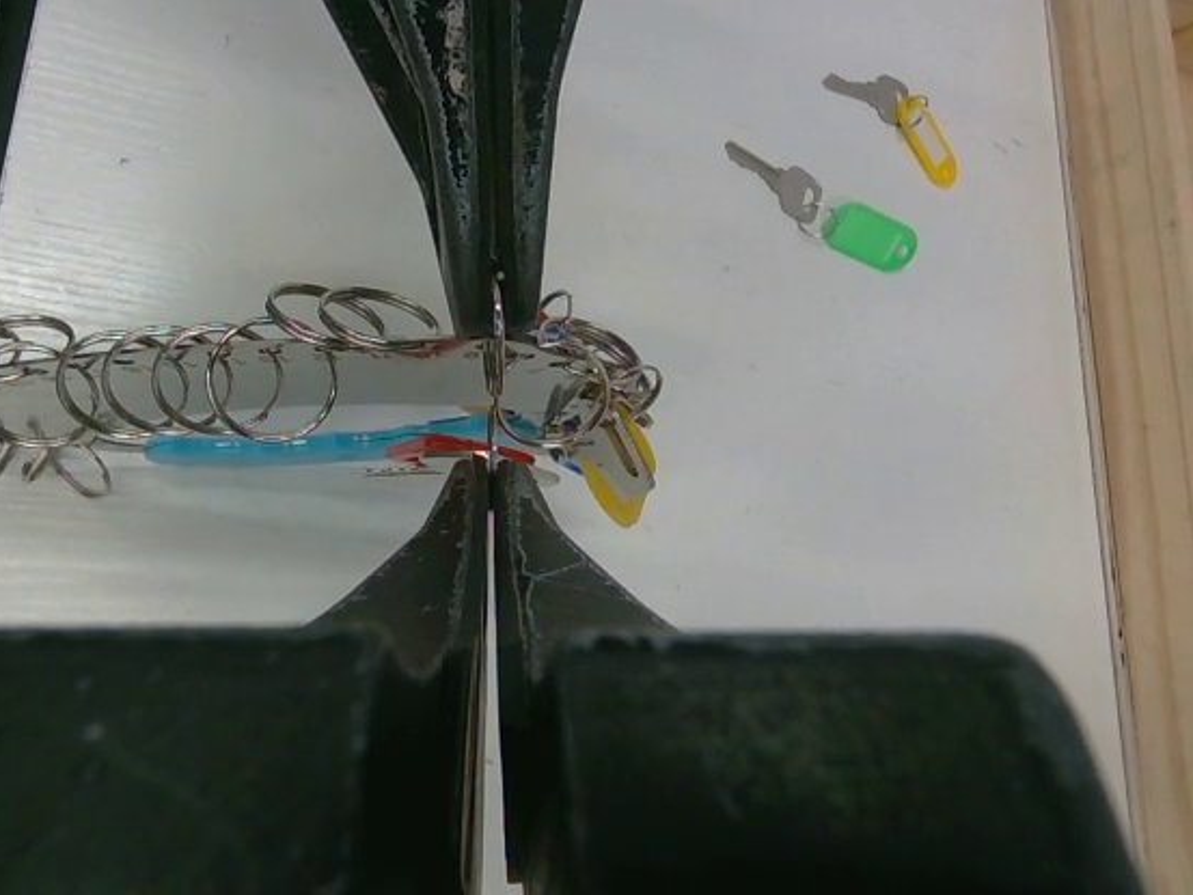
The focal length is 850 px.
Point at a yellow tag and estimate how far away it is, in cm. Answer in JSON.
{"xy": [915, 119], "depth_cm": 40.6}
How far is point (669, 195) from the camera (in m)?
0.350
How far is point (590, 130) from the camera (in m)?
0.340
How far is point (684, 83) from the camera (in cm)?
36.4
